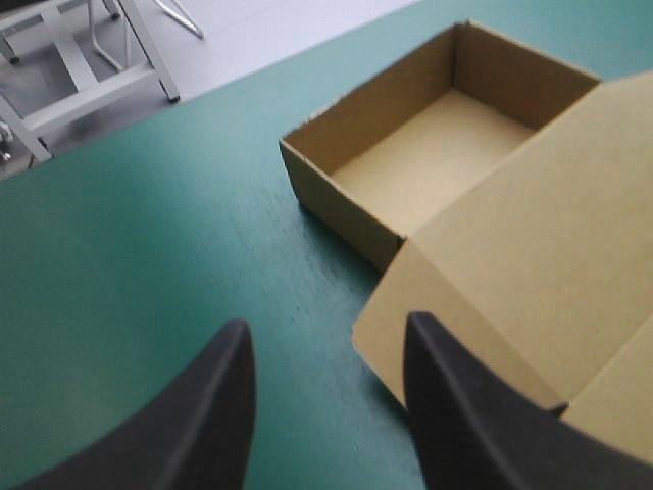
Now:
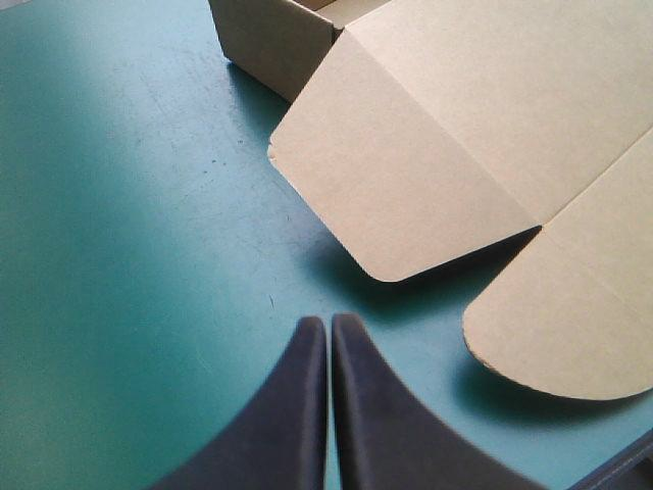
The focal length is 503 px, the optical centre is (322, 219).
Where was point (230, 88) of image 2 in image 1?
[303, 231]
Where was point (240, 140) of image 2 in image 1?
[317, 287]
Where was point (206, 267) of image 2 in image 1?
[303, 415]
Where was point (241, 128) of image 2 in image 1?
[316, 274]
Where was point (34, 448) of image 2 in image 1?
out of view
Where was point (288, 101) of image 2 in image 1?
[352, 246]
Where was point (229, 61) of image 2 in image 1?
[299, 202]
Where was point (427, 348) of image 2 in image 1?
out of view
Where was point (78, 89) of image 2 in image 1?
[179, 229]
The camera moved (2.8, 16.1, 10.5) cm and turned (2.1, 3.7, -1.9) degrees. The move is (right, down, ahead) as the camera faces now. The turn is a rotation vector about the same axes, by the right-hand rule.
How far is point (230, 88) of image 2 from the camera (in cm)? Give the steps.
In image 1: (303, 231)
Lens distortion: small
Without the rotation = (303, 231) rotated by (-2.1, -3.7, 1.9) degrees = (270, 248)
Shift in y = 248 − 88 = 160 px
Pixels from centre = 248 − 219 = 29 px
Depth = (focal length × move down − pixels from centre × move ahead) / shift = (503 × 16.1 − 29 × 10.5) / 160 = (8098.3 − 304.5) / 160 = 7793.8 / 160 = 48.7 cm
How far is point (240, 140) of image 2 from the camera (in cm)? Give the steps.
In image 1: (317, 287)
Lens distortion: small
Without the rotation = (317, 287) rotated by (-2.1, -3.7, 1.9) degrees = (282, 305)
Shift in y = 305 − 140 = 165 px
Pixels from centre = 305 − 219 = 86 px
Depth = (focal length × move down − pixels from centre × move ahead) / shift = (503 × 16.1 − 86 × 10.5) / 165 = (8098.3 − 903) / 165 = 7195.3 / 165 = 43.6 cm
